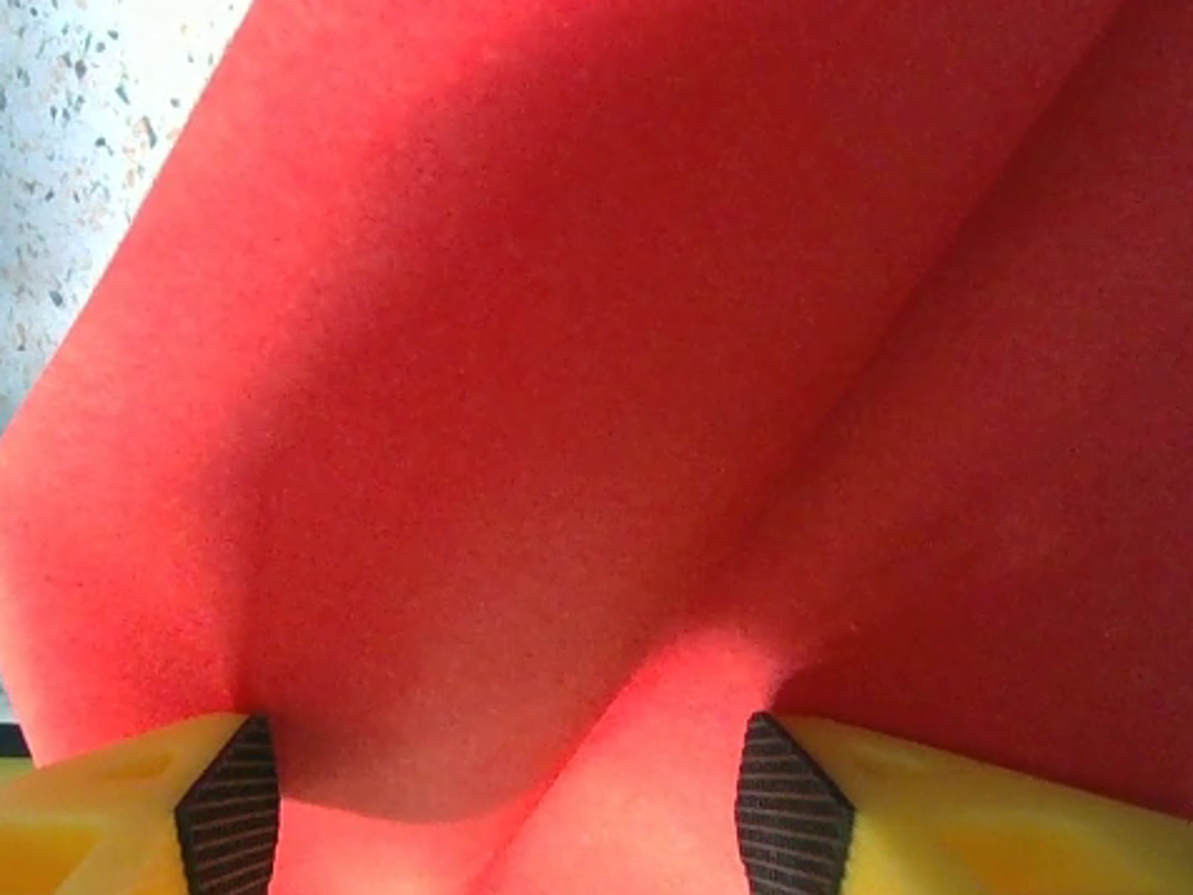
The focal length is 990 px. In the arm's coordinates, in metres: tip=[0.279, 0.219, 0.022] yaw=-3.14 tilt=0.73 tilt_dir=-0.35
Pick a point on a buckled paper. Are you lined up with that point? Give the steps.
Buckled paper: at (695, 289)
Spot straight below the gripper: (536, 746)
Error right in the image ≈ 0.015 m
Error up in the image ≈ 0.045 m
Image right, in the arm's axes = (cos(yaw), sin(yaw)) = (cos(-3.14), sin(-3.14)) = (-1.000, -0.002)
Image up, in the arm's axes = (-sin(yaw), cos(yaw)) = (0.002, -1.000)
Move = error right × image right + error up × image up = 0.015 × (-1.000, -0.002) + 0.045 × (0.002, -1.000) = (-0.015, -0.045) m
New position = tip + move = (0.279, 0.219) + (-0.015, -0.045) = (0.264, 0.174) m
Length of the move = √((-0.015)² + (-0.045)²) = 0.047 m
Lined up (within 0.02 m)? 0.047 ≥ 0.02, so no
